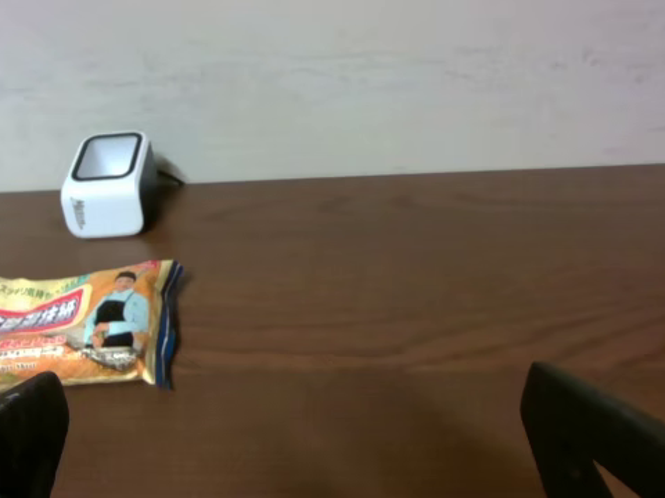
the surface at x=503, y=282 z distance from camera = 40.5 cm.
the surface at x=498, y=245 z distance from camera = 45.6 cm.
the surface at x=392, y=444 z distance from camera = 27.0 cm.
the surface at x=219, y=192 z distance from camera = 57.9 cm.
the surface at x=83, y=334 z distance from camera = 29.2 cm.
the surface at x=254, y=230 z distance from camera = 49.3 cm.
